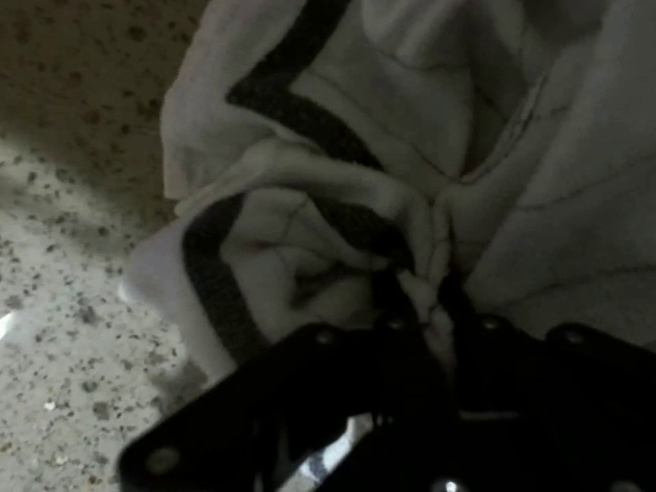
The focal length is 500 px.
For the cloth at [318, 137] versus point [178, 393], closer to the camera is the cloth at [318, 137].
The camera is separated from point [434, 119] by 144 millimeters.
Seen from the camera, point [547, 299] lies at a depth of 137 millimeters.
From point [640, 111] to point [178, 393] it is 194 millimeters.
